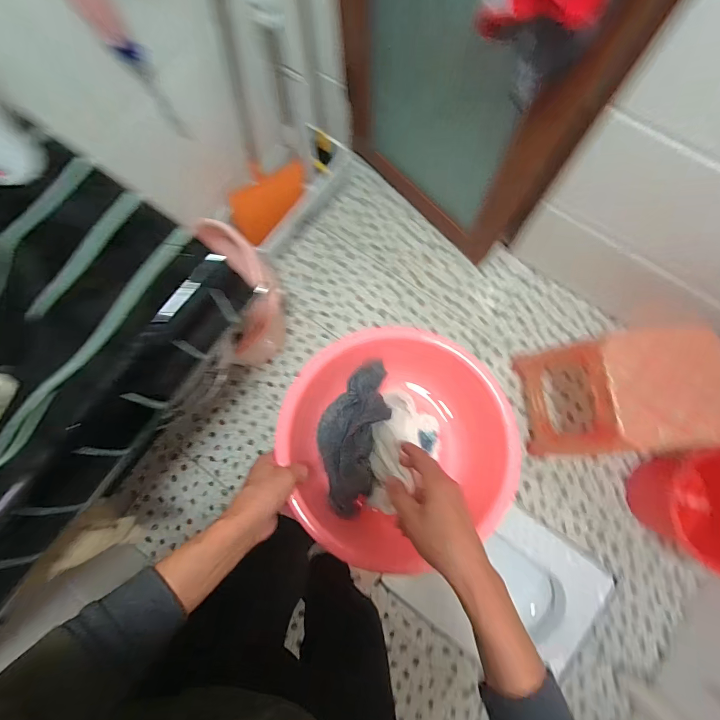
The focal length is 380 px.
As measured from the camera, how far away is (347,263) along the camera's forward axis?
1.333 meters

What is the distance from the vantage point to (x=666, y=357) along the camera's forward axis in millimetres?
793

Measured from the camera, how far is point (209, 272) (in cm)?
49.5

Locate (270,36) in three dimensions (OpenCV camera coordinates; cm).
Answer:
(-21.1, -75.9, 88.7)

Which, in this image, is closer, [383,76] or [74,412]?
[74,412]

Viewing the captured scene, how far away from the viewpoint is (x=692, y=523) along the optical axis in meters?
1.057

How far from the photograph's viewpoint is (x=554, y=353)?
4.044 feet

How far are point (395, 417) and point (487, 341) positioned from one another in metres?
0.799

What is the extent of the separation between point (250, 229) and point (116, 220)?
77.1 cm

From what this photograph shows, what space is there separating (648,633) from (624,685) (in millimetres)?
157

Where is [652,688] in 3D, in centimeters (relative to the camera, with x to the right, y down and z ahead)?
(80.7, 90.7, 104.3)

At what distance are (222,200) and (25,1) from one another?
1.808ft

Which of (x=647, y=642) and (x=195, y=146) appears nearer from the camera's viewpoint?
(x=195, y=146)

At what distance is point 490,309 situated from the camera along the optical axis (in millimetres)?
1282

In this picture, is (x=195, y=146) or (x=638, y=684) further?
(x=638, y=684)

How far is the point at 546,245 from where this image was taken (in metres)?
1.228

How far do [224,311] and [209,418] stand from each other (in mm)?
804

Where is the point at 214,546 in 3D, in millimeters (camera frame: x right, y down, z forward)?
(-146, 187, 379)

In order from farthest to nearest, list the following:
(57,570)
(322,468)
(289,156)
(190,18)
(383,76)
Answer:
(289,156) > (383,76) > (190,18) > (57,570) > (322,468)

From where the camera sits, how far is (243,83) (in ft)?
3.000

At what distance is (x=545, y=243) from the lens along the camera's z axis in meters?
1.225

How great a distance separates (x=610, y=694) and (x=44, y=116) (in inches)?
73.94

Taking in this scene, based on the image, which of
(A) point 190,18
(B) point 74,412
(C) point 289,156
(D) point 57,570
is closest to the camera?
(B) point 74,412
